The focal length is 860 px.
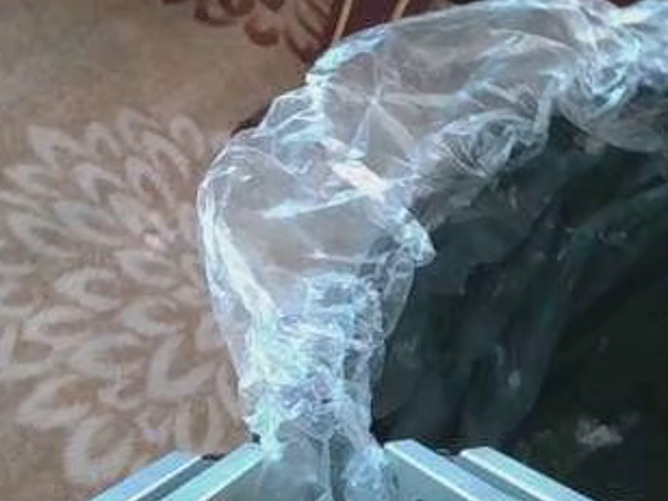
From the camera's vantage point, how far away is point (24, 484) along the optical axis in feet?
1.686

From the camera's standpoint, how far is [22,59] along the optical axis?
29.18 inches

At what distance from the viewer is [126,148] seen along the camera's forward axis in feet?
2.445

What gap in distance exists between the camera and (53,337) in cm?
58.7

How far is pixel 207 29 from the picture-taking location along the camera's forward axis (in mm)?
931

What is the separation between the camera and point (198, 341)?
0.658 meters

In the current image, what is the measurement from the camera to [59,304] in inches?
23.85

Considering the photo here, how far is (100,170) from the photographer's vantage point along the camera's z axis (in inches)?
27.99

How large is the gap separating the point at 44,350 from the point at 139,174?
8.26 inches

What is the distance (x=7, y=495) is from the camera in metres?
0.503

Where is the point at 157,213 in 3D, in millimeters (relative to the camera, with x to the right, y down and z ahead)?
(-150, -31, 716)

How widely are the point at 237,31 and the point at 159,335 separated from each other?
0.452m

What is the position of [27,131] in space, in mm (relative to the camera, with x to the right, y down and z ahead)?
(-256, -99, 692)

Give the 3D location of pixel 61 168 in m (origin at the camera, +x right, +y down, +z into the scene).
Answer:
(-0.224, -0.068, 0.688)
